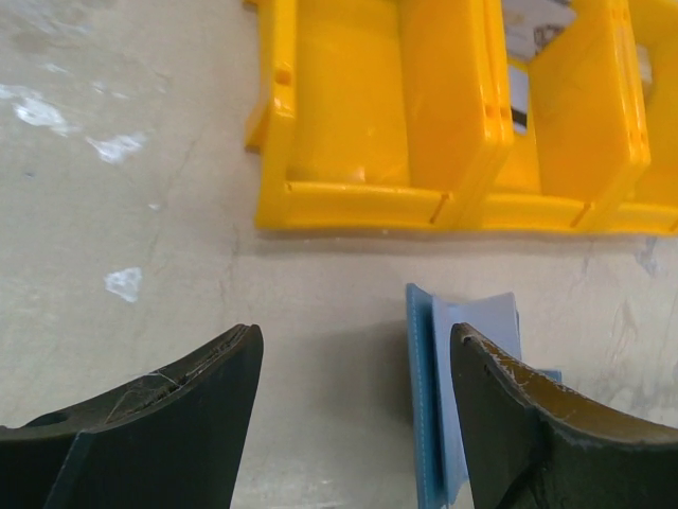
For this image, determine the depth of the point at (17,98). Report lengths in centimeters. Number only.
22.8
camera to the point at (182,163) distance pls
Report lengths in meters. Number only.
0.252
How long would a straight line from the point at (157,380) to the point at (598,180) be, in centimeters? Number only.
30.5
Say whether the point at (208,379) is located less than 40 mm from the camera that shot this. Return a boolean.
False
